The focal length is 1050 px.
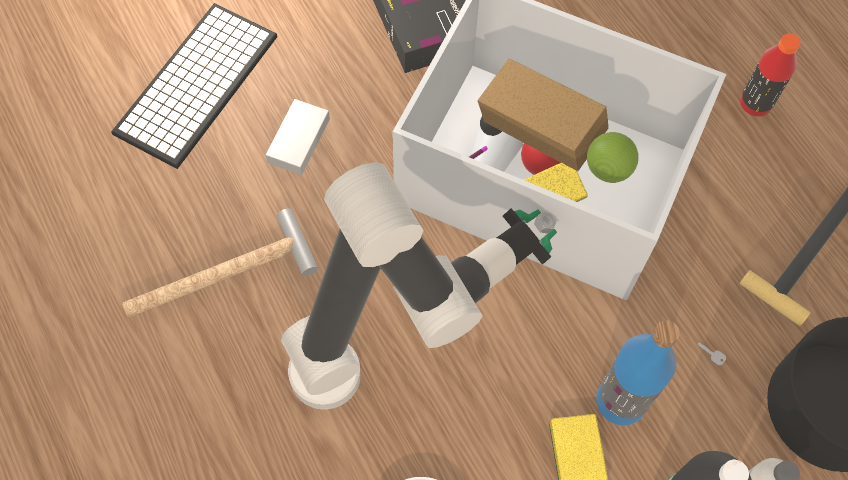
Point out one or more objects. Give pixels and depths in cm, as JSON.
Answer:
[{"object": "keyboard", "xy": [194, 85], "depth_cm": 176.3}, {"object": "box", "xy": [297, 137], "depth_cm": 170.8}]

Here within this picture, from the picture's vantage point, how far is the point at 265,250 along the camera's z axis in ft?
5.333

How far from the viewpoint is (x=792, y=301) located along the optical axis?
1.603 m

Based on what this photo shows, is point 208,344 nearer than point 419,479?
No

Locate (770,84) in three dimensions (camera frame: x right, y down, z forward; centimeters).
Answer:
(55.6, -25.0, 168.4)

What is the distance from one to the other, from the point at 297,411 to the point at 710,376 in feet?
2.034

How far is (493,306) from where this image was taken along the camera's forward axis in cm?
161.9

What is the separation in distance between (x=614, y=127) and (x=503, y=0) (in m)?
0.302

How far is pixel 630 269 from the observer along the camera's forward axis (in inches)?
60.32

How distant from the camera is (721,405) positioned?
155.9cm

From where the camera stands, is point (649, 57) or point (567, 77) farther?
point (567, 77)

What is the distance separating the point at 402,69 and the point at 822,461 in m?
0.910

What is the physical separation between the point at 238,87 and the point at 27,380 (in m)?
0.583

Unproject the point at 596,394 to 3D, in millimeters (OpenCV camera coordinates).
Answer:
(257, 230, 1563)

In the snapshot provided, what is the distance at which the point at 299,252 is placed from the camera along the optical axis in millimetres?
1625

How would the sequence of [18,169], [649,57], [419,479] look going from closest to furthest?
[419,479]
[649,57]
[18,169]

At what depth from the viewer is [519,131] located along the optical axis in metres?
1.569

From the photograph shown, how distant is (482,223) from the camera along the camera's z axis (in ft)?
5.313
